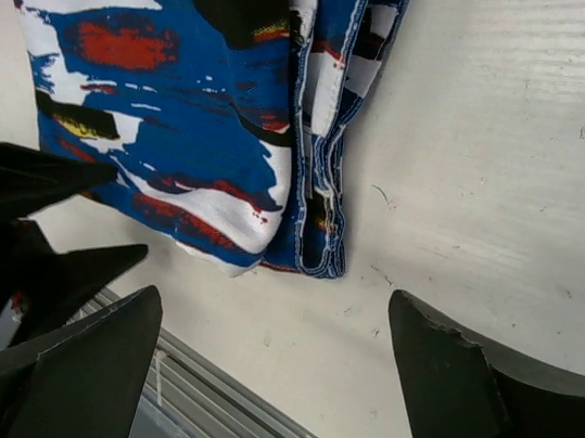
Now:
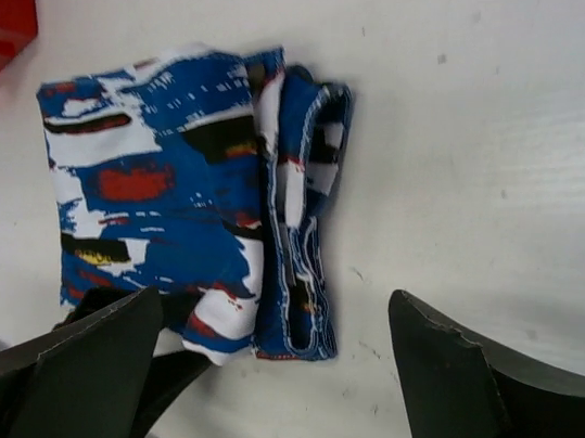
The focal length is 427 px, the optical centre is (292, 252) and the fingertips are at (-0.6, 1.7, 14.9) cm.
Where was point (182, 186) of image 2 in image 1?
[187, 63]
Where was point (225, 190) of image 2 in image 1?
[250, 84]
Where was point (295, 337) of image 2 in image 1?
[306, 255]
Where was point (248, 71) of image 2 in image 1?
out of view
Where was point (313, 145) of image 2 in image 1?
[358, 36]
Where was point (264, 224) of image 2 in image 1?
[290, 129]
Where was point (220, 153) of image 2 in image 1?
[247, 36]
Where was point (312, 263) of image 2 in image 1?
[333, 176]
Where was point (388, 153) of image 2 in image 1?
[447, 55]
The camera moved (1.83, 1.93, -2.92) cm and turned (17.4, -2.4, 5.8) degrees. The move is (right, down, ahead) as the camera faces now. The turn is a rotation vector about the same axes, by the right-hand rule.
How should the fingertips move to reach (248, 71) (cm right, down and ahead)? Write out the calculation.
In image 1: out of view, so can't triangulate
Depth by eye ≈ 23.8 cm
Right of the camera = (x - centre x) × depth / focal length = (248 - 292) × 23.8 / 427 = -2.5 cm
Down from the camera = (y - centre y) × depth / focal length = (71 - 252) × 23.8 / 427 = -10.1 cm
Offset = (right, down, depth) - fingertips = (-2.5, -10.1, 23.8) - (-0.6, 1.7, 14.9) = (-1.9, -11.8, 8.9) cm
Would the fingertips close on that exact spot? no
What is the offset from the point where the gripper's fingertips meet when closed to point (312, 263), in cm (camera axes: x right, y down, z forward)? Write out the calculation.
In image 1: (333, 176)
Lens distortion: small
With the camera's turn undone = (333, 176) rotated by (-17.4, 2.4, -5.8) degrees = (350, 302)
Parallax in y = 302 - 263 = 39 px
Pixels from centre = 302 - 252 = 50 px
Depth = (focal length × move down - pixels from centre × move ahead) / parallax = (427 × 1.93 - 50 × (-2.92)) / 39 = (824.11 - (-146)) / 39 = 970.11 / 39 = 24.9 cm
Right of the camera = (x - centre x) × depth / focal length = (312 - 292) × 24.9 / 427 = 1.2 cm
Down from the camera = (y - centre y) × depth / focal length = (263 - 252) × 24.9 / 427 = 0.6 cm
Offset = (right, down, depth) - fingertips = (1.2, 0.6, 24.9) - (-0.6, 1.7, 14.9) = (1.8, -1.1, 10.0) cm
Would the fingertips close on that exact spot? no
